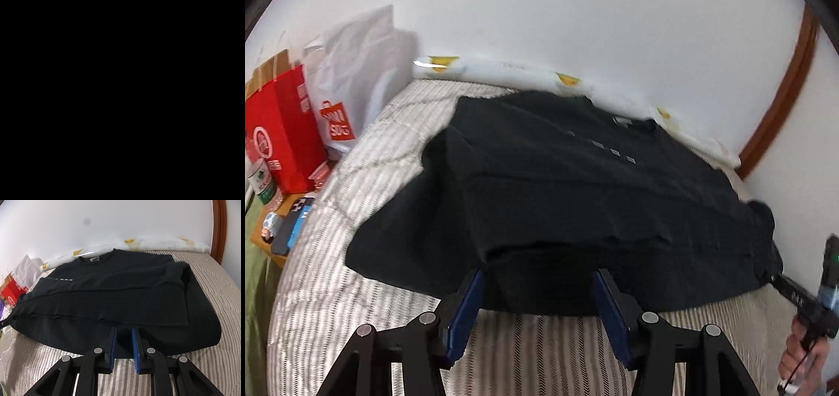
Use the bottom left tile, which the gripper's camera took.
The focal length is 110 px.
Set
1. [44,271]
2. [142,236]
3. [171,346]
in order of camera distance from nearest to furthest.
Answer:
1. [171,346]
2. [142,236]
3. [44,271]

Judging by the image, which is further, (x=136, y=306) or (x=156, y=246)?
(x=156, y=246)

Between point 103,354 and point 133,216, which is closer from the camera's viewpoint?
point 103,354

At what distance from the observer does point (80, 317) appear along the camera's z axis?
159mm

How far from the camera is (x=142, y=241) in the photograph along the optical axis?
0.381 meters

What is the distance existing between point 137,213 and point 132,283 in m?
0.352

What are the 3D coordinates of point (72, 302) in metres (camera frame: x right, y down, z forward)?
(-0.087, 0.007, 0.179)

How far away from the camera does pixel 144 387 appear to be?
0.103m

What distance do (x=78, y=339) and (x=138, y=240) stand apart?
41.3 cm

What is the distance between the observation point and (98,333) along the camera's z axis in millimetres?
141

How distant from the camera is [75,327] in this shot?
0.504 feet

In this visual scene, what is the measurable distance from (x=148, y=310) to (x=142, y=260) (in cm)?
20.5

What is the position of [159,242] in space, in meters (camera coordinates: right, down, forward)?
(0.156, -0.225, 0.361)

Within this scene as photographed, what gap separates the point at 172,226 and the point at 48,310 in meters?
0.526

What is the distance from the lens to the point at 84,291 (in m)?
0.186

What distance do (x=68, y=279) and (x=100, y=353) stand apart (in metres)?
0.306

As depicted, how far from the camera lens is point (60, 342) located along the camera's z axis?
0.482 ft

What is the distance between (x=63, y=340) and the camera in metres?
0.147

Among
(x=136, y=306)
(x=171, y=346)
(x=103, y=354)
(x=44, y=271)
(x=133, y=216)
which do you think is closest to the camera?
(x=103, y=354)

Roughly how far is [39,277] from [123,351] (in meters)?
0.627

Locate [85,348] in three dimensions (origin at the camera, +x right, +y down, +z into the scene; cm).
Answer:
(-5.0, 7.1, 13.2)

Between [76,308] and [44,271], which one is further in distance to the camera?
[44,271]

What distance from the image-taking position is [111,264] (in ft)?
1.064
